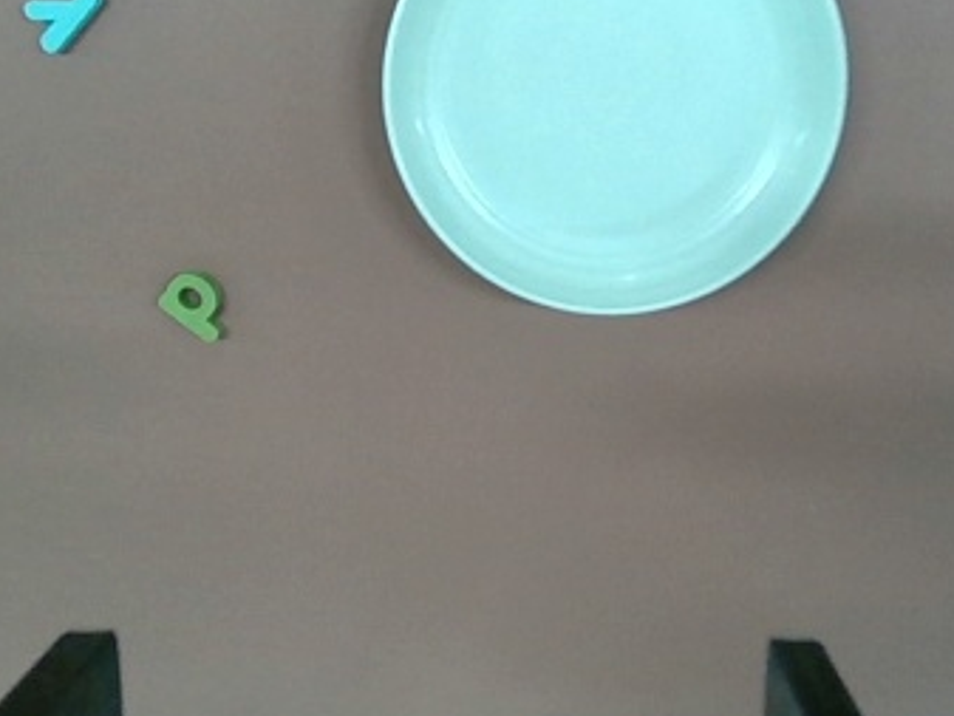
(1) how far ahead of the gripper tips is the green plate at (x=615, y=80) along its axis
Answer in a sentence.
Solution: Measured along the approach axis, the fingertips are short of the green plate at (x=615, y=80) by 13.3 inches.
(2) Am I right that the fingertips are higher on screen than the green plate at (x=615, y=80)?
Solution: No.
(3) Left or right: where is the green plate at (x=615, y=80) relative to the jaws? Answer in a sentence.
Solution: Compared with the jaws, the green plate at (x=615, y=80) is off to the right.
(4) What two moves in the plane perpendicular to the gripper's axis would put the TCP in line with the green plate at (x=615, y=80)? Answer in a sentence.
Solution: To line the gripper up with the green plate at (x=615, y=80) in its own frame, it should move 2.1 inches to the right and 4.1 inches up.
